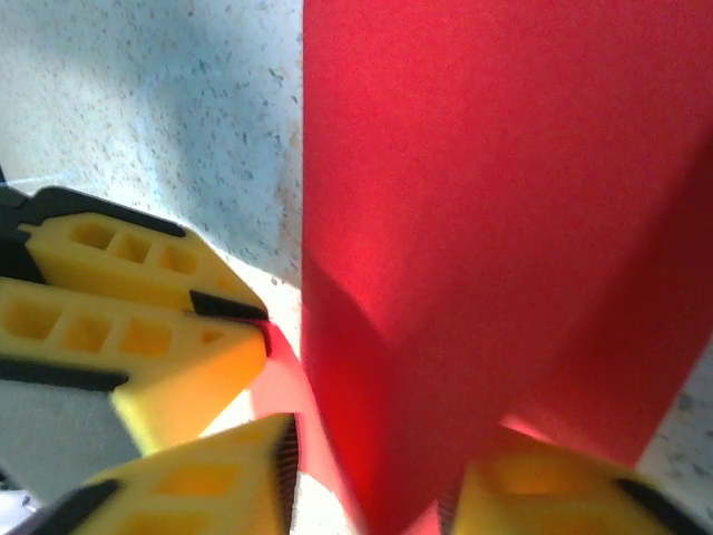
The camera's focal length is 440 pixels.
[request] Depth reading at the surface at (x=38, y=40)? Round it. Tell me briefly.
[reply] I'd say 26cm.
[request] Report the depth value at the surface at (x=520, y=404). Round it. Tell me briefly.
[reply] Estimated at 9cm.
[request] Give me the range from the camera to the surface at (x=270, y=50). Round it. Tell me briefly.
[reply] I'd estimate 12cm.
